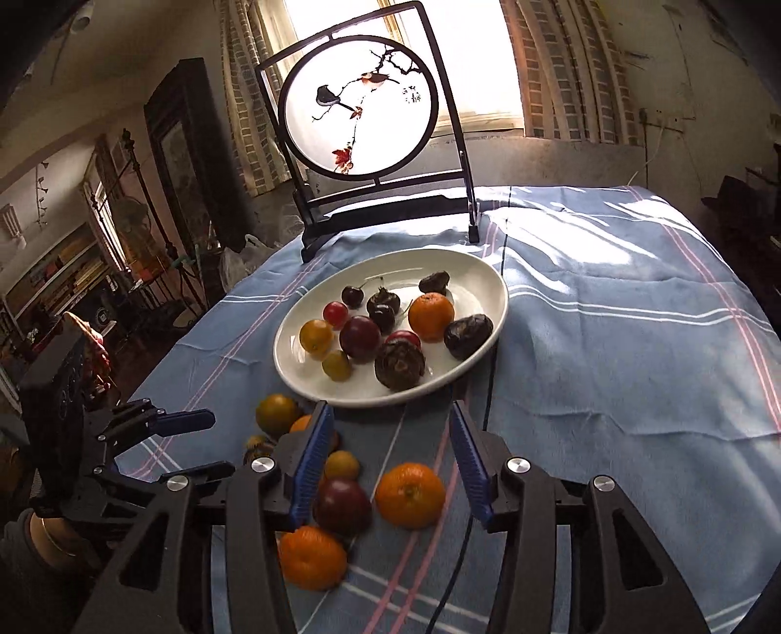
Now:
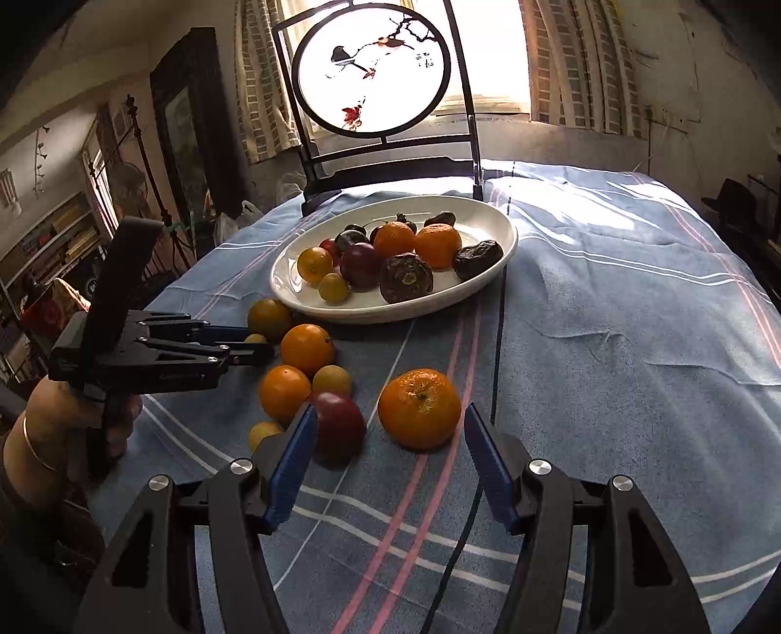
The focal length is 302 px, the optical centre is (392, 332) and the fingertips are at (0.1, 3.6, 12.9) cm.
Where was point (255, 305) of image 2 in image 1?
[262, 403]
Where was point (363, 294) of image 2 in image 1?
[363, 367]
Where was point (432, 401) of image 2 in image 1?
[419, 497]
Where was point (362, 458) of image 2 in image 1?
[365, 535]
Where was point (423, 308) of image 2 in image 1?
[415, 395]
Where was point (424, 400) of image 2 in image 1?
[412, 496]
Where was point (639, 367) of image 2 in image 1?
[618, 445]
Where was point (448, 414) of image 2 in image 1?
[433, 506]
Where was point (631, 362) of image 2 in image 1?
[608, 443]
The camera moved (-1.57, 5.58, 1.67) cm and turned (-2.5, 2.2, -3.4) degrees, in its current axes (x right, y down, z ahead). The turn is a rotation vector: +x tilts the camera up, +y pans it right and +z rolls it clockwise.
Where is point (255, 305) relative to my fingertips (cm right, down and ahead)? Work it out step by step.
Match in image 1: (262, 403)
Lens distortion: too large to triangulate
Estimated depth ≈ 24.6 cm
Right of the camera ≈ -12.1 cm
Down from the camera ≈ -2.4 cm
From the fingertips = (right, down, depth) − fingertips = (-12.1, -2.4, 24.6) − (0.1, 3.6, 12.9) = (-12.2, -6.0, 11.7) cm
If I closed now, would that point be between the fingertips? no
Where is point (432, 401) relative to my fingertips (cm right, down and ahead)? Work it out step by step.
Match in image 1: (419, 497)
Lens distortion: too large to triangulate
Estimated depth ≈ 14.3 cm
Right of the camera = (x − centre x) × depth ÷ focal length = (432 − 392) × 14.3 ÷ 302 = 1.9 cm
Down from the camera = (y − centre y) × depth ÷ focal length = (401 − 332) × 14.3 ÷ 302 = 3.3 cm
From the fingertips = (right, down, depth) − fingertips = (1.9, 3.3, 14.3) − (0.1, 3.6, 12.9) = (1.8, -0.3, 1.4) cm
If I closed now, would that point be between the fingertips? maybe
